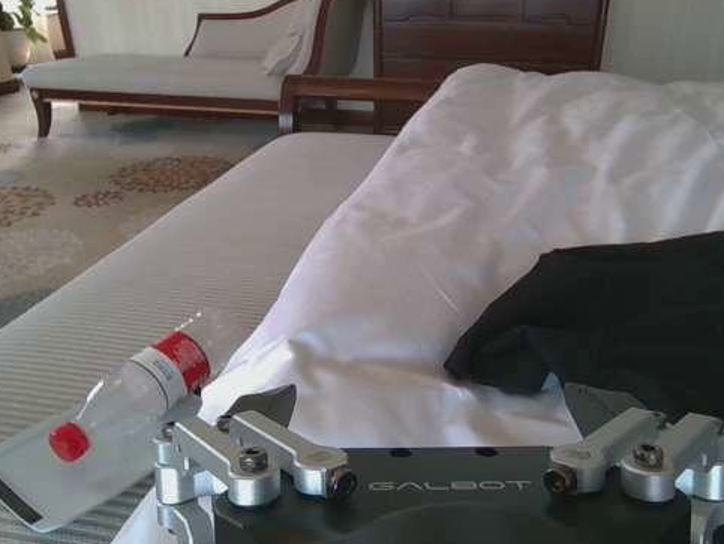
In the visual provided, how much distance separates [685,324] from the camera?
1.310 ft

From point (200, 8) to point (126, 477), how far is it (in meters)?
3.69

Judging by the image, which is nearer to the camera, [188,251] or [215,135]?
[188,251]

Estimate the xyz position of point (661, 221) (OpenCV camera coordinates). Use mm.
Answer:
(317, -54, 605)

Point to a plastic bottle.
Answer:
[135,396]

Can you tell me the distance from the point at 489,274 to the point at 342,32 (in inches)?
111.05

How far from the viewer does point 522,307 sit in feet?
1.36

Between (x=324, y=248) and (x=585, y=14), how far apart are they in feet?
9.15

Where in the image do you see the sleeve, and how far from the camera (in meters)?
[562,328], 0.406 meters

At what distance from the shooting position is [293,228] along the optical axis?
3.478ft

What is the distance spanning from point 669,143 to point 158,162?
260.6cm

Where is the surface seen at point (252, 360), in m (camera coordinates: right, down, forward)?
(-0.066, 0.054, 0.368)

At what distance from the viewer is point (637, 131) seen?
0.93 meters

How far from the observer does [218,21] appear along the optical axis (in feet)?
11.62

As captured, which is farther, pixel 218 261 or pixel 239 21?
pixel 239 21

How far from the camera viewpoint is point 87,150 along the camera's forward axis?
125.48 inches

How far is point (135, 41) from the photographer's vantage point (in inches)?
150.93

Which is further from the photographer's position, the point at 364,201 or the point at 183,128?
the point at 183,128

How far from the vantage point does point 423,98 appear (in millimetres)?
1658
